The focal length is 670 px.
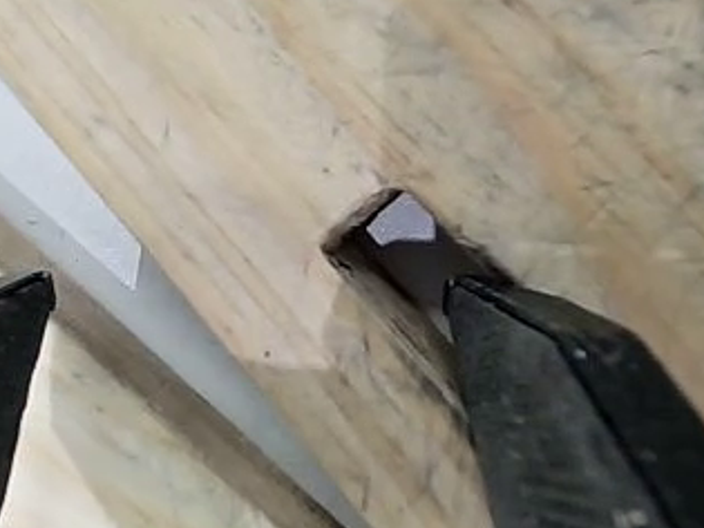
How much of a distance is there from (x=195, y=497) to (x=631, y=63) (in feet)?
0.288

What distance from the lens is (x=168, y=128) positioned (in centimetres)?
10.6

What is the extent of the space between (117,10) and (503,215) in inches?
2.76

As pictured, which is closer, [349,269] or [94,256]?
[349,269]

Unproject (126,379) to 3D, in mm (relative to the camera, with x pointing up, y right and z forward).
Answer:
(-19, -38, 109)

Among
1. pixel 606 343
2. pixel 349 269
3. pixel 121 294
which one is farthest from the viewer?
pixel 121 294

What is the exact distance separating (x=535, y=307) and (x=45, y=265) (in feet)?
0.304

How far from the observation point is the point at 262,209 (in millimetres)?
103

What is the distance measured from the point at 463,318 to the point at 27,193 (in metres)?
0.097

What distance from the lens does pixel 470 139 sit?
0.098 m

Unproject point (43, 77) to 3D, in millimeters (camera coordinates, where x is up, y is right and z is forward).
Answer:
(32, -52, 109)

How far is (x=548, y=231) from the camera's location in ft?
0.312

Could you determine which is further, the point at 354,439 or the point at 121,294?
the point at 121,294

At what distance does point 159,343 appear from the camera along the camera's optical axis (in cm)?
13.1

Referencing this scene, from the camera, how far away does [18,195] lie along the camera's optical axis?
0.136m

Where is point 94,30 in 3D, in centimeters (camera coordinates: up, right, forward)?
(3.9, -4.3, 10.8)

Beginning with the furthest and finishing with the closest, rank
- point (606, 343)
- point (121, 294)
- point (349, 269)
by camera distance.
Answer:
point (121, 294) → point (349, 269) → point (606, 343)

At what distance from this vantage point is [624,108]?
9.4cm

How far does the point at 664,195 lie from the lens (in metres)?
0.092

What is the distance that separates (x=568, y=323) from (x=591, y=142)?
0.101ft

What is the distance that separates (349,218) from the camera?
0.097m

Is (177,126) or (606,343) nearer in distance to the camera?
(606,343)
